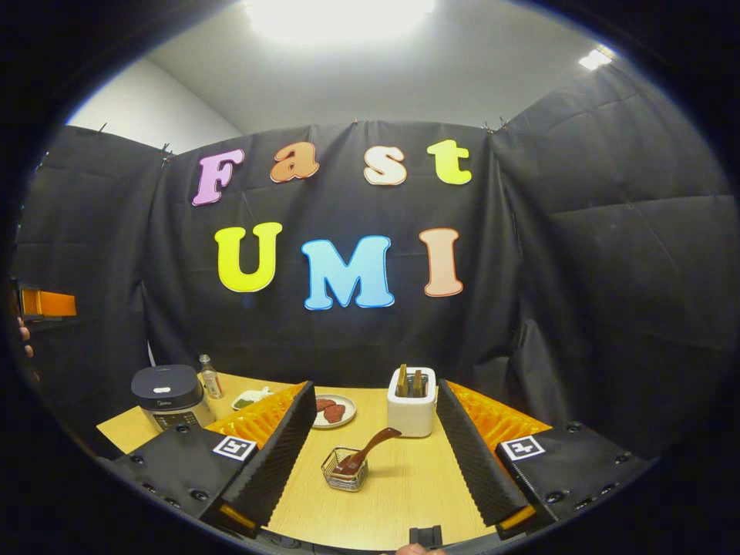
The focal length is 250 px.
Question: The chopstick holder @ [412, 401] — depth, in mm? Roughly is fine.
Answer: around 508 millimeters

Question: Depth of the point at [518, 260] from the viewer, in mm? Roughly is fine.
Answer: around 913 millimeters

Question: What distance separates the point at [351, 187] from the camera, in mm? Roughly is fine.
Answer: around 975 millimeters

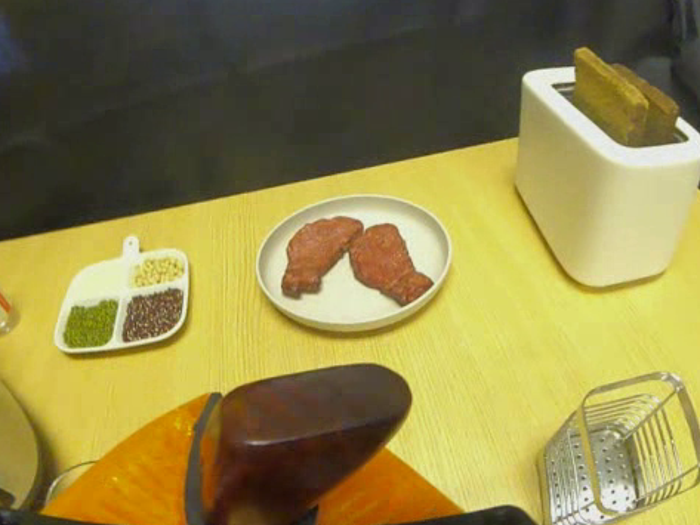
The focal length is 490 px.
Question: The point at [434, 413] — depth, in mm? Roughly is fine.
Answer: around 355 millimeters

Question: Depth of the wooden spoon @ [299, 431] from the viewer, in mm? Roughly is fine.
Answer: around 73 millimeters

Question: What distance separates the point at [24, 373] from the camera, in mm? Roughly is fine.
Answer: around 409 millimeters

